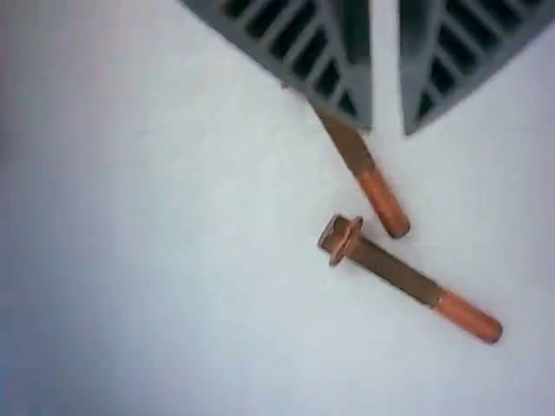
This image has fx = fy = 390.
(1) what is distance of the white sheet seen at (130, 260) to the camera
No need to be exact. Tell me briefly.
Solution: The distance between the lens and the white sheet seen at (130, 260) is 31 cm.
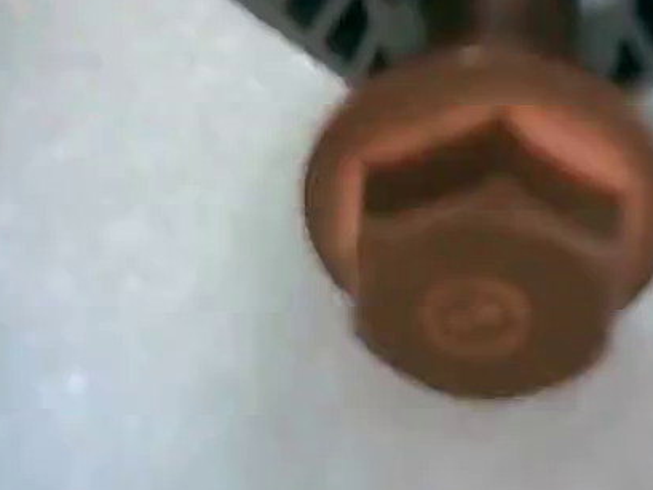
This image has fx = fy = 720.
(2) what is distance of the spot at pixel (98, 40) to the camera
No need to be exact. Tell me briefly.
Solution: The distance between the lens and the spot at pixel (98, 40) is 11 cm.
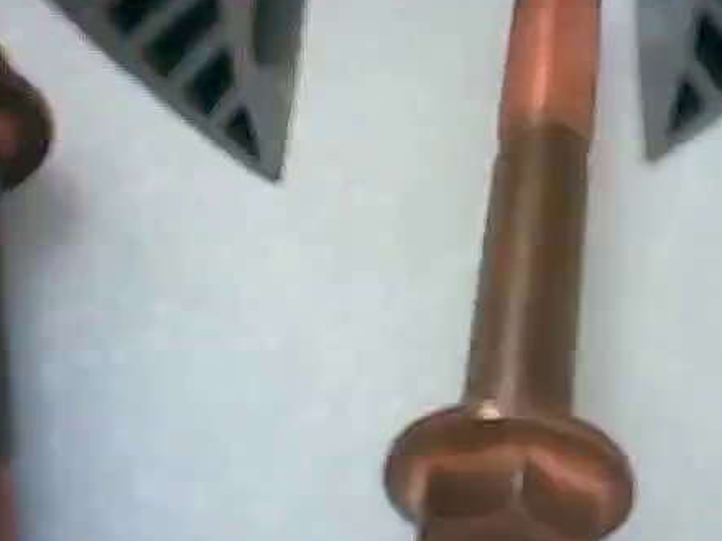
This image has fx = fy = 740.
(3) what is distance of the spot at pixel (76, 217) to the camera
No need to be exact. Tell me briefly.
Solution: The distance between the lens and the spot at pixel (76, 217) is 18 cm.
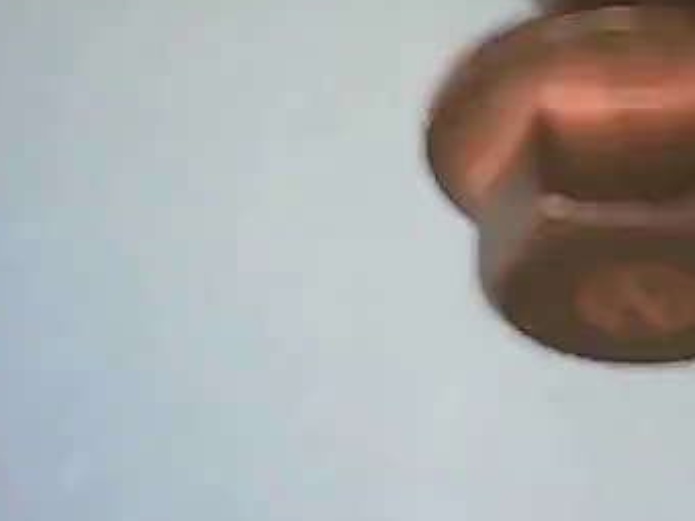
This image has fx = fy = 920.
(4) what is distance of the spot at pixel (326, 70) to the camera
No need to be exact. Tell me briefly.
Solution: The distance between the lens and the spot at pixel (326, 70) is 31 cm.
